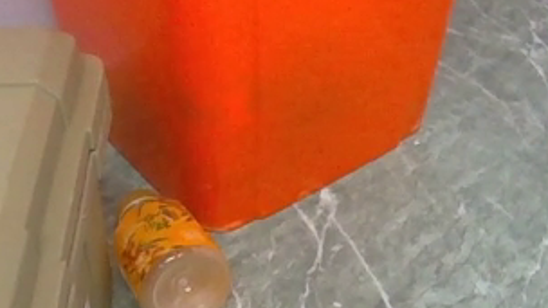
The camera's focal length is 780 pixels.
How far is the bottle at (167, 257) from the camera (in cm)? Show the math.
Physical size ≈ 5.9 cm
Edges: (127, 279), (208, 236)
Size in pixels = √((208 − 127)² + (279 − 236)²) = 92 px
Distance = focal length × physical size / size in pixels = 780 × 5.9 / 92 = 50.0 cm
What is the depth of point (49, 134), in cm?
36.2
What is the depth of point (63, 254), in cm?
33.9
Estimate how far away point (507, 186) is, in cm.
61.8
